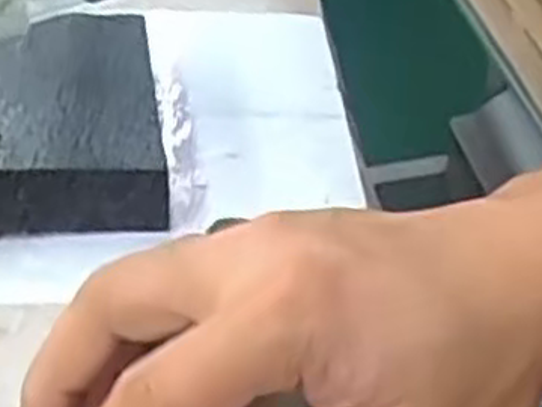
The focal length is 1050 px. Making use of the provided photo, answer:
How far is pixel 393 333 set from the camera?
27.0 cm

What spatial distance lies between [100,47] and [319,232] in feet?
0.58

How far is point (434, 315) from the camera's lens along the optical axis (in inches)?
10.86

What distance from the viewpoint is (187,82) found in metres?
0.46

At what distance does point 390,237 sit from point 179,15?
24.1cm

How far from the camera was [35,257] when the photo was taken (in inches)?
15.36

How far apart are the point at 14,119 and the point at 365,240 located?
16.4cm

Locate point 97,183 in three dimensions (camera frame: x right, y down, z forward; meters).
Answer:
(-0.061, -0.008, 0.379)

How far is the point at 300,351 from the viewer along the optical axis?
27.1cm

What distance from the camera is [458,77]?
1.39 meters

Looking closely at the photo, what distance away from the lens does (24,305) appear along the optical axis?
0.38 meters

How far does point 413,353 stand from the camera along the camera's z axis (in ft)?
0.89

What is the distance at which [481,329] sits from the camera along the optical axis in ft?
0.92

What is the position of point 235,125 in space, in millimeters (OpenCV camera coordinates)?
(-15, -33, 446)

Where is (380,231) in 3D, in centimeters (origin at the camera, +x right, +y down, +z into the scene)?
(3.1, 0.8, 29.4)
